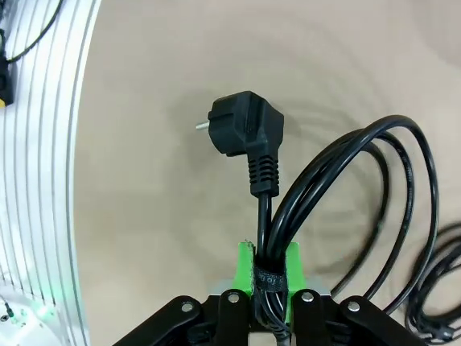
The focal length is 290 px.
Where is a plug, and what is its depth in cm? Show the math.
Position in the image: (245, 125)
Opposite edges: (220, 98), (278, 167)
Span in the image = √((278 − 220)² + (167 − 98)²) = 90 px
Physical span ≈ 4.9 cm
Distance = focal length × physical span ÷ span in the image = 290 × 4.9 ÷ 90 = 15.8 cm
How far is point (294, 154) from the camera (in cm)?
21.4
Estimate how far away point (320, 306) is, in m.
0.098
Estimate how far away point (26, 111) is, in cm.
33.2
